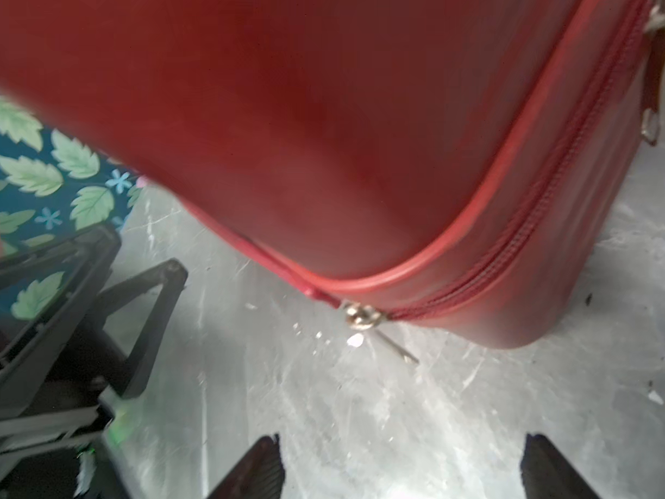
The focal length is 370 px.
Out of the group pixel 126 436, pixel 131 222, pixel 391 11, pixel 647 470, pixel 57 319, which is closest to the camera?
pixel 391 11

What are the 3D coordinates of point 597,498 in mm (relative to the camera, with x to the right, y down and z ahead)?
(50, 44, 62)

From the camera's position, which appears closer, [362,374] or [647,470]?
[647,470]

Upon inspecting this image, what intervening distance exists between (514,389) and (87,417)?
23.7cm

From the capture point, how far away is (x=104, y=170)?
67.2cm

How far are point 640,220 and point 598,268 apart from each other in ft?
0.108

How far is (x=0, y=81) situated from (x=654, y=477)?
9.16 inches

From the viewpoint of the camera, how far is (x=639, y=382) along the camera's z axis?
0.152m

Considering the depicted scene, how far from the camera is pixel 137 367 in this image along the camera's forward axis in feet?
0.802

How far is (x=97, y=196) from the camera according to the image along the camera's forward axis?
677 millimetres

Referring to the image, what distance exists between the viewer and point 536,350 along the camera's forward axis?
0.610 feet

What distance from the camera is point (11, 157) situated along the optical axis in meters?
0.603

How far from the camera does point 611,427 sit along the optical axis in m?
0.154

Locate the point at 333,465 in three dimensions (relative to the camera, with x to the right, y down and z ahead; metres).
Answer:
(0.003, 0.133, 0.246)

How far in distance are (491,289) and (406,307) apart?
26 millimetres

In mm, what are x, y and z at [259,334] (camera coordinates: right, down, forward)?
(-59, 69, 337)

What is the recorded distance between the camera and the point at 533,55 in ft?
0.225

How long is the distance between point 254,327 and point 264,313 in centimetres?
1.5

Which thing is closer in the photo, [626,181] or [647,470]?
[647,470]

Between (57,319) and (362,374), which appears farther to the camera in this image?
(362,374)

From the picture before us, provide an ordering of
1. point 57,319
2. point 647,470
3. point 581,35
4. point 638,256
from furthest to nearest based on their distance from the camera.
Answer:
point 57,319 > point 638,256 > point 647,470 > point 581,35

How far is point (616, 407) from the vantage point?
15.5 centimetres

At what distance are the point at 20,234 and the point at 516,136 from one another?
0.741 meters
